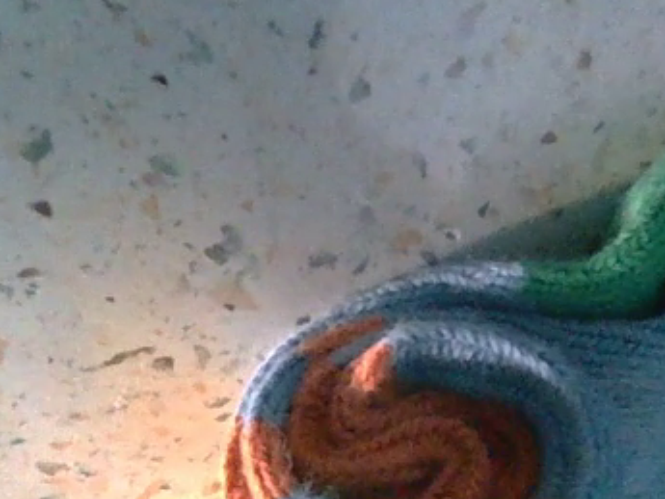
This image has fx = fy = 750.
**Depth reading at the spot at (588, 52) in centimetres?**
about 7.6 cm

**Let me know the depth of the sock located at (594, 413). Measure in centimetres.**
about 7.3 cm

**From the camera, how far is the spot at (14, 301) in centimetres?**
about 7.5 cm

**Give me the direct distance from the sock located at (594, 413) to the spot at (588, 52). Measure in centimetres.**
about 3.6 cm

**distance from camera to the spot at (91, 359) in centimetres?**
about 8.1 cm

